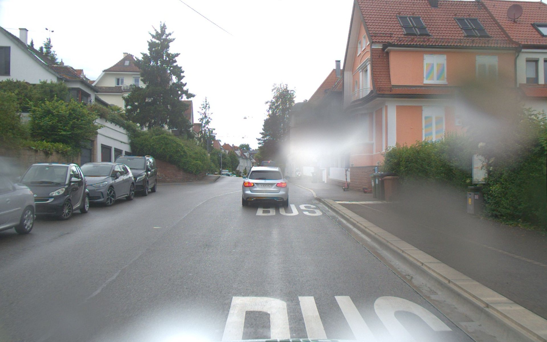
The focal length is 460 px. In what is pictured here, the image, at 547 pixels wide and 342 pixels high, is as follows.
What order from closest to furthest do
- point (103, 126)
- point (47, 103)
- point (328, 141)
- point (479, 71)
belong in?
point (47, 103) → point (103, 126) → point (479, 71) → point (328, 141)

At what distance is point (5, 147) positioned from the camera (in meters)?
17.8

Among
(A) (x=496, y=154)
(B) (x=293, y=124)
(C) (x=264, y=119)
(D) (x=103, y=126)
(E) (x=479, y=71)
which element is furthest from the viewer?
(C) (x=264, y=119)

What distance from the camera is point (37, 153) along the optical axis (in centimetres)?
2073

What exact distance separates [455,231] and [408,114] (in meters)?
19.5

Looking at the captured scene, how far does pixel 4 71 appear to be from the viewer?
34.4 metres

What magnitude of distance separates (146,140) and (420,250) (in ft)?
112

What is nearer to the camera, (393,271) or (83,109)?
(393,271)

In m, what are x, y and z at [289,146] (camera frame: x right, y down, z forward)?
(1.71, -3.21, 69.58)

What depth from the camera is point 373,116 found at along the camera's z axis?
30852 millimetres

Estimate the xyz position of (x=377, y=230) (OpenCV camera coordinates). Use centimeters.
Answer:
(213, 127, 981)

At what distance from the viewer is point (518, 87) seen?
2875 cm

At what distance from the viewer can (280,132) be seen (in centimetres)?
7190

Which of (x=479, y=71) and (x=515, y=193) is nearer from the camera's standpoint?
(x=515, y=193)

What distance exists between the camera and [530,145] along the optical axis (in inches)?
392

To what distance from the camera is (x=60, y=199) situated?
12.7 metres

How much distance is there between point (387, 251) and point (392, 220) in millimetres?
3372

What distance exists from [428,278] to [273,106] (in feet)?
212

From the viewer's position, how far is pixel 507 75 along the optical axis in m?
28.8

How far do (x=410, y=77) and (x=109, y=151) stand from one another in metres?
21.0

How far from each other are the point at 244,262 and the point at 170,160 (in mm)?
33082

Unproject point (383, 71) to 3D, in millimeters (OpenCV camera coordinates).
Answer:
(6511, -5691, 28527)

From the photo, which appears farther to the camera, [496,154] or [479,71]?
[479,71]
